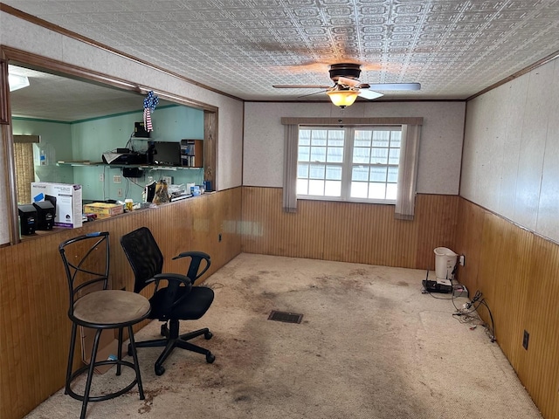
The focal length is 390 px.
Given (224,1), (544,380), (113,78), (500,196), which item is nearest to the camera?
(224,1)

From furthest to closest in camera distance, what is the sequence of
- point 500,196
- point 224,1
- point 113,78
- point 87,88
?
point 87,88
point 500,196
point 113,78
point 224,1

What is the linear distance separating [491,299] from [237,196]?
3639mm

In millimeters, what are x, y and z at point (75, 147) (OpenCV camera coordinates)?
(-3528, -1080, 6715)

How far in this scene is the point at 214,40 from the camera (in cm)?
268

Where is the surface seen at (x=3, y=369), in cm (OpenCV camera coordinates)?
(-154, 90, 217)

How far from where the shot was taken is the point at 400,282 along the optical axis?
16.5 ft

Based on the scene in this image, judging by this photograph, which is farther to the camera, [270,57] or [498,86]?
[498,86]

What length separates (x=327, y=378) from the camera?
2.85 meters

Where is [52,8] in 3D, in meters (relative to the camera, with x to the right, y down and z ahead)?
(-1.22, -1.08, 2.09)

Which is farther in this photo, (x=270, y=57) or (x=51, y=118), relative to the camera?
(x=51, y=118)

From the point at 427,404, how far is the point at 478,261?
2135 mm

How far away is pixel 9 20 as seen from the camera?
2.10 meters

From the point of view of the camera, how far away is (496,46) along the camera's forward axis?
263cm

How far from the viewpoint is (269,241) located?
613cm

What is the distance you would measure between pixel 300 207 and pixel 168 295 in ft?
11.2

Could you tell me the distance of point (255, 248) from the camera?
620 cm

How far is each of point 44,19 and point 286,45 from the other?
4.99 feet

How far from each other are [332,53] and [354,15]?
893 millimetres

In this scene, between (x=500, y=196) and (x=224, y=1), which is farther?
(x=500, y=196)

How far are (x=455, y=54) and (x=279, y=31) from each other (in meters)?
1.40

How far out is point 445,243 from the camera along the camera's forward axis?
5.46m

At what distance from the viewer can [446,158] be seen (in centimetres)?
538
